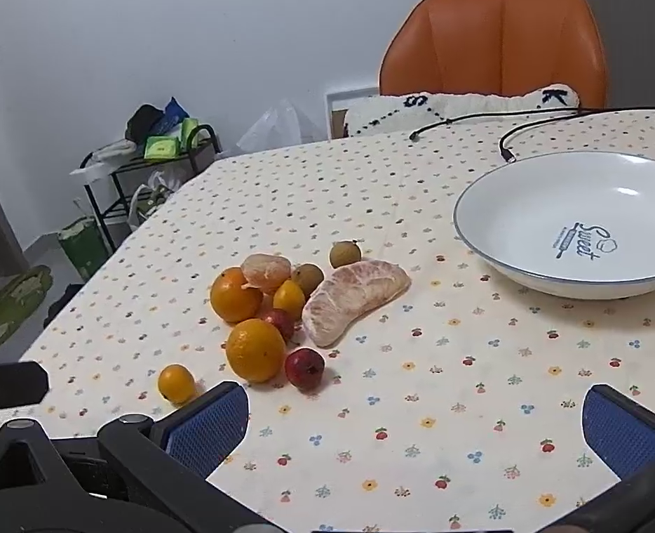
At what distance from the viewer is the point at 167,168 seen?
199.6cm

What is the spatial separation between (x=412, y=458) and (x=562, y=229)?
23.3 cm

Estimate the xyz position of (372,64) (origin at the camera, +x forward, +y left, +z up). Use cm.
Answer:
(179.8, -14.7, 72.6)

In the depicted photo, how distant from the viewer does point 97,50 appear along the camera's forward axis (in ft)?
6.609

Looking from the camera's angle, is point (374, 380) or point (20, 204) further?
point (20, 204)

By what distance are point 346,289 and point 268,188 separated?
288 mm

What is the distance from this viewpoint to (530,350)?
0.968ft

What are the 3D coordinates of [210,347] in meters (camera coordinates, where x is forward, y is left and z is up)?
(0.381, 0.088, -0.060)

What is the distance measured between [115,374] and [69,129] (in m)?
2.302

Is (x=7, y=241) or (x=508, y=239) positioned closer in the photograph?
(x=508, y=239)

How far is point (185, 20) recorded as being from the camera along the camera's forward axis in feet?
6.113

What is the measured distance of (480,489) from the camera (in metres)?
0.227

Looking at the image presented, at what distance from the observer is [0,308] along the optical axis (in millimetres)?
2305

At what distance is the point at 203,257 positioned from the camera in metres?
0.509

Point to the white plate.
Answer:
[590, 269]

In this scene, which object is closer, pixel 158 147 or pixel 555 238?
pixel 555 238

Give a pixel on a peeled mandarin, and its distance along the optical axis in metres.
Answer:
(266, 271), 0.382 metres

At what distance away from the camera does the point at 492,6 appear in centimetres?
93.3

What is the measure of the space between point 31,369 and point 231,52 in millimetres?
1921
